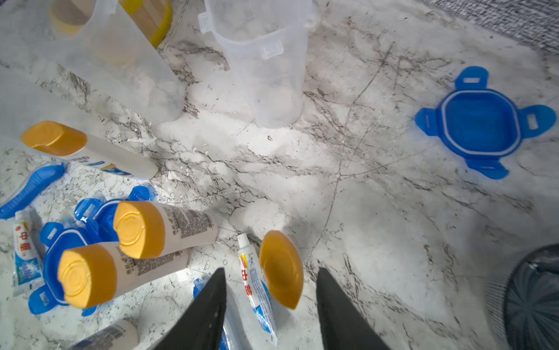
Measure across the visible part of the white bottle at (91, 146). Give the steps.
Actual size ~ 3.0 cm
Edges: (85, 165), (95, 136)
Size in pixels = sqrt((95 - 85)**2 + (165 - 136)**2) = 31 px
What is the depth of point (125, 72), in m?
0.201
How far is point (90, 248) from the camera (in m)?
0.142
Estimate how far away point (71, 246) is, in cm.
25.5
